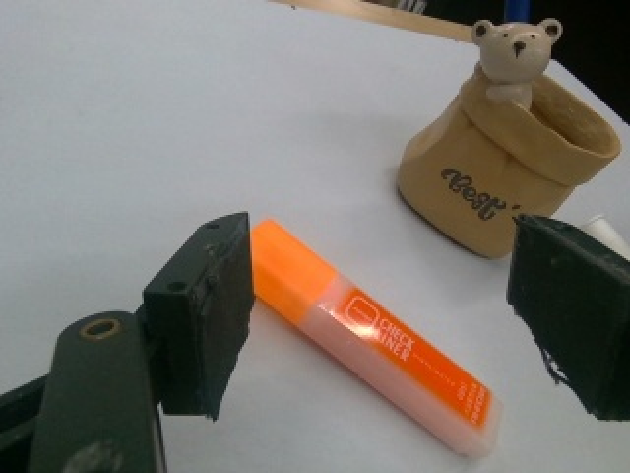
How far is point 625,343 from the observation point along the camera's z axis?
0.07 metres

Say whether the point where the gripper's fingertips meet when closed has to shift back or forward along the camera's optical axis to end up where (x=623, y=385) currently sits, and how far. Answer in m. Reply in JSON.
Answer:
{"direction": "back", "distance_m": 0.042}

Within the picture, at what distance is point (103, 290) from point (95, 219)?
0.104ft

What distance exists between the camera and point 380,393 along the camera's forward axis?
0.504ft

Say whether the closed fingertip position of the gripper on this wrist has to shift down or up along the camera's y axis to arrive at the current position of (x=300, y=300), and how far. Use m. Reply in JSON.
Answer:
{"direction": "down", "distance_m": 0.021}

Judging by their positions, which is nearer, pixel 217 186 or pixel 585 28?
pixel 217 186

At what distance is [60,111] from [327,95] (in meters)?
0.16

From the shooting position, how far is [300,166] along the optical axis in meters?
0.23

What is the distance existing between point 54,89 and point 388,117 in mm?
195

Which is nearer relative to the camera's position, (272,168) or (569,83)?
(272,168)

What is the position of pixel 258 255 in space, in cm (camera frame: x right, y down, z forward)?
(-2.0, 0.7, 15.6)

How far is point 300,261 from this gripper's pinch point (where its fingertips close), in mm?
55

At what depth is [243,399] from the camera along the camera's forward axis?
139mm

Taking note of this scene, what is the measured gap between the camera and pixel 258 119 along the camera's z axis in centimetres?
24.1

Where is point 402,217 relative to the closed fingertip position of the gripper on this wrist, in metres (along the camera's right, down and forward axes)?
(0.031, -0.012, 0.117)

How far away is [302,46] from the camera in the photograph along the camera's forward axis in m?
0.32

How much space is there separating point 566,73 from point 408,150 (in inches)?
17.07

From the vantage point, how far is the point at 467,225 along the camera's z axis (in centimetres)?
21.4

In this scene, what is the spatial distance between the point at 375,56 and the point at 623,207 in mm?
242

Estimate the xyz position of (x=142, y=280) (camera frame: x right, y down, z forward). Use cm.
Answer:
(-6.1, 1.6, 15.4)

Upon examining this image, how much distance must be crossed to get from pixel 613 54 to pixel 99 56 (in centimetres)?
122.3

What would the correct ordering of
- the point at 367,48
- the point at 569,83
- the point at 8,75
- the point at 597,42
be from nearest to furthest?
1. the point at 8,75
2. the point at 367,48
3. the point at 569,83
4. the point at 597,42

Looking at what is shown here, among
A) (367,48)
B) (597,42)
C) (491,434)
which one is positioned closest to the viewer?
(491,434)

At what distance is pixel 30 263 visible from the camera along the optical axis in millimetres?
145

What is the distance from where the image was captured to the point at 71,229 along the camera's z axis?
6.21 inches

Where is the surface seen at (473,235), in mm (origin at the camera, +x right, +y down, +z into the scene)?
(82, 0, 216)

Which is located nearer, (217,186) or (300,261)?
(300,261)
